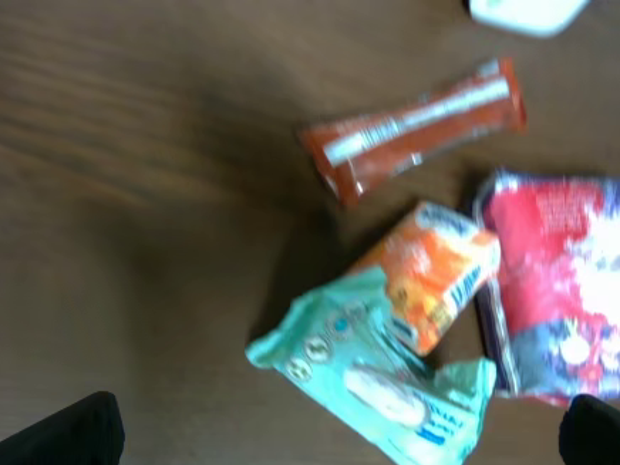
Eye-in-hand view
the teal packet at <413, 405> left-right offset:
3.3 cm to the right.
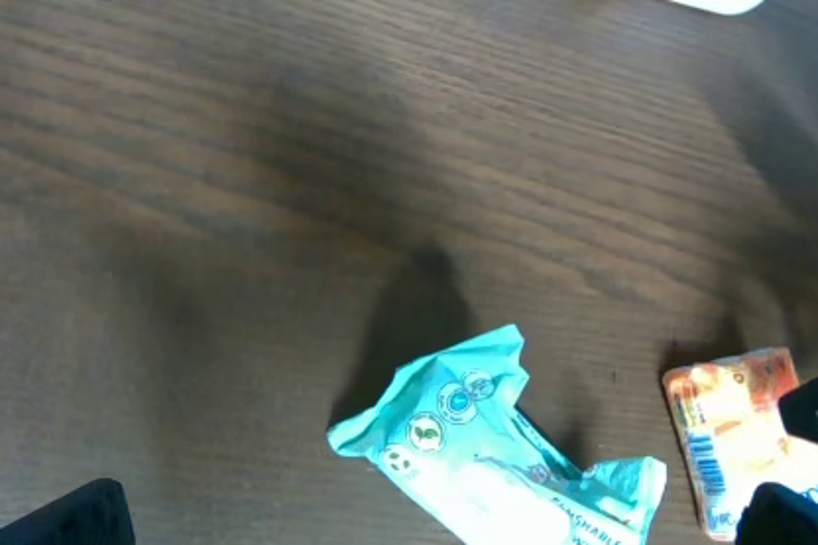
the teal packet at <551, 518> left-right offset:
4.0 cm to the right.
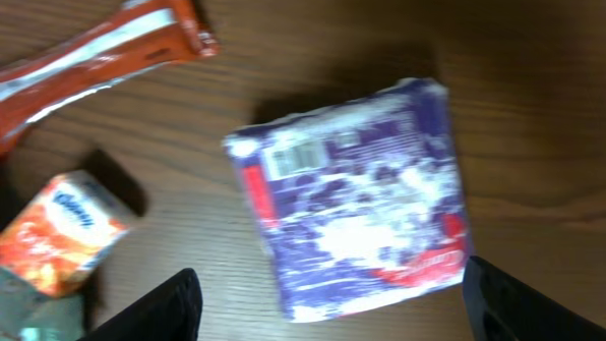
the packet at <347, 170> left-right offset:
1.3 cm to the right.
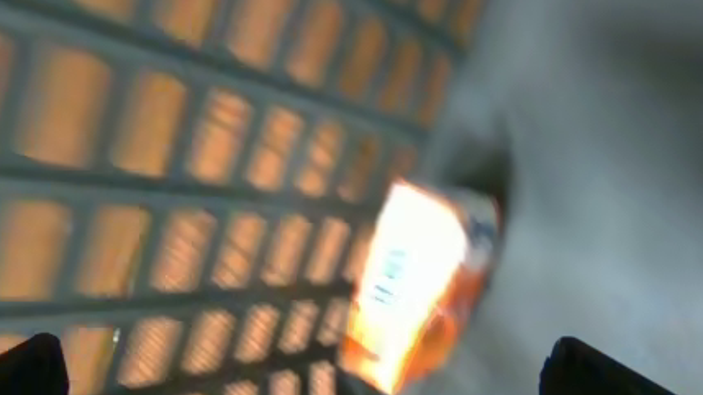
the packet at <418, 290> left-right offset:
4.0 cm to the right.
